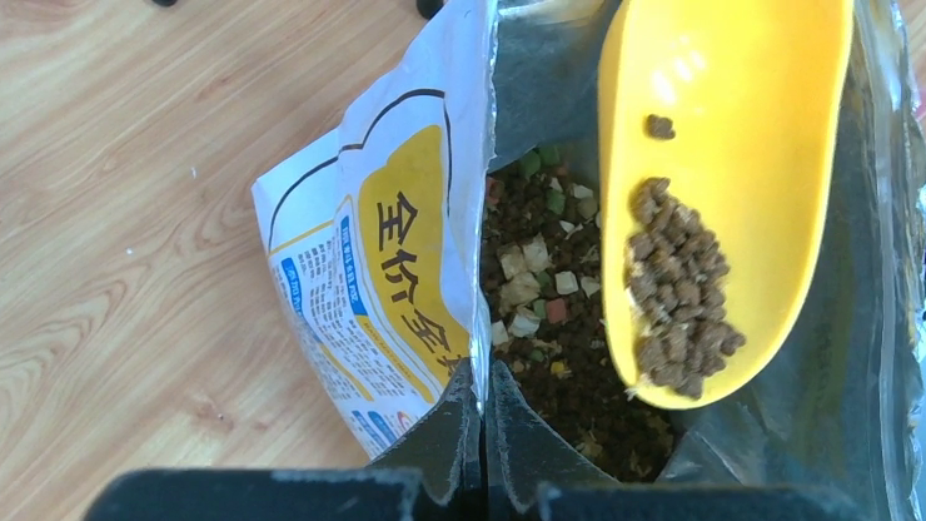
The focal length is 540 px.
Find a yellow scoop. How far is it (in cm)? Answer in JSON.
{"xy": [735, 68], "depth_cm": 13.3}
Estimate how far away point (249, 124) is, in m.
0.359
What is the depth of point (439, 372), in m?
0.158
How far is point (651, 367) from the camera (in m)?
0.145
